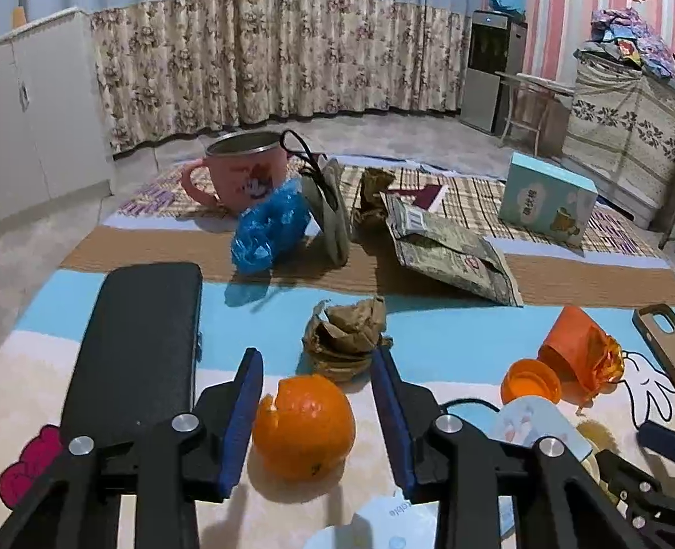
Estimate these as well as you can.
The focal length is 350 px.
The camera is separated from the pink mug seen at (x=239, y=173) by three hundred one millimetres.
The blue plastic bag seen at (x=267, y=230) is at a depth of two hundred fifty-two millimetres.
The z-distance from the camera to the grey foil pouch seen at (x=450, y=250) is two hundred seventy millimetres.
The direct distance between the crumpled brown paper wad seen at (x=343, y=336) and the blue box seen at (x=547, y=196) works out to two hundred ninety-six millimetres.
Depth-wise, of the crumpled brown paper wad seen at (x=343, y=336) and the blue box seen at (x=547, y=196), the nearer is the crumpled brown paper wad.
The direct distance between the grey foil pouch seen at (x=450, y=250) and the pink mug seen at (x=239, y=173) works out to one hundred ninety-four millimetres.
The camera is separated from the orange peel shell seen at (x=303, y=426) by one hundred twenty-eight millimetres.
